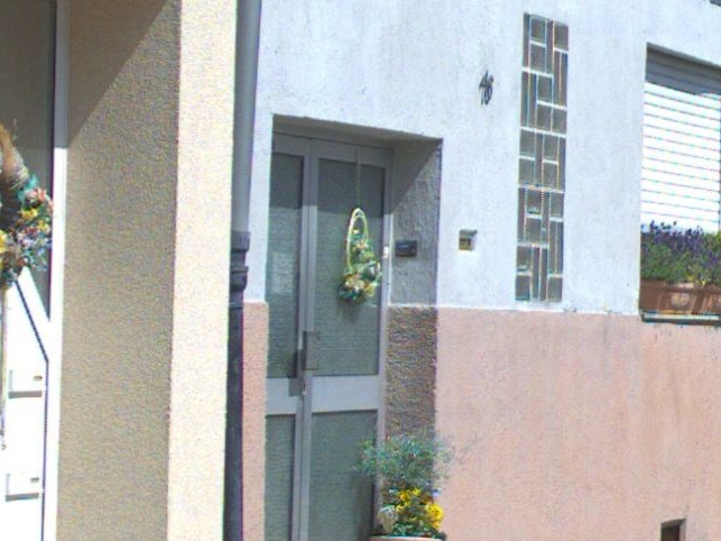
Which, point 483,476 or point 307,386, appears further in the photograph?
point 483,476

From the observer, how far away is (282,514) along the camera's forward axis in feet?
44.8

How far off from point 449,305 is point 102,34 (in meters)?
3.26

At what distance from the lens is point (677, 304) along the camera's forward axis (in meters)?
18.9

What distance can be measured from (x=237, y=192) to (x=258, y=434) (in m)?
0.85

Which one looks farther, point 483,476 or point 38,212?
point 483,476

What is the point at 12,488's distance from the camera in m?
12.4

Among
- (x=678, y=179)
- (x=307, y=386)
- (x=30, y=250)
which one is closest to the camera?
(x=30, y=250)

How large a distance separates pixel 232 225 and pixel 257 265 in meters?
0.23

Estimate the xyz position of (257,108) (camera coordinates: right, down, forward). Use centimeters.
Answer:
(-35, -54, 1303)

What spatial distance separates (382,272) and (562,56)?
212 centimetres

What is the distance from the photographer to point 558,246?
1684 centimetres

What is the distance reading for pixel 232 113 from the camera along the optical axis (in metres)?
12.9

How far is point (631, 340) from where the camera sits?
1794 centimetres

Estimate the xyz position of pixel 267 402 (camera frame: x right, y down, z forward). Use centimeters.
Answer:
(-32, 45, 1342)

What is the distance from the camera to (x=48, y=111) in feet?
42.2

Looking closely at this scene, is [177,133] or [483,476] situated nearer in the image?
[177,133]

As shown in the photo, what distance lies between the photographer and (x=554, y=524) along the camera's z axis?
16793 mm

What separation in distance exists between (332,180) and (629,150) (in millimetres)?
3488

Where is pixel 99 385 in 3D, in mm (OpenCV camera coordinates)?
(-863, 377, 12760)

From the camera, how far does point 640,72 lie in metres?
18.1

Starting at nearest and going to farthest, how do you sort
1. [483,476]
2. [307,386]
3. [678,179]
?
1. [307,386]
2. [483,476]
3. [678,179]

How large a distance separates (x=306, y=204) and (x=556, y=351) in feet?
8.64
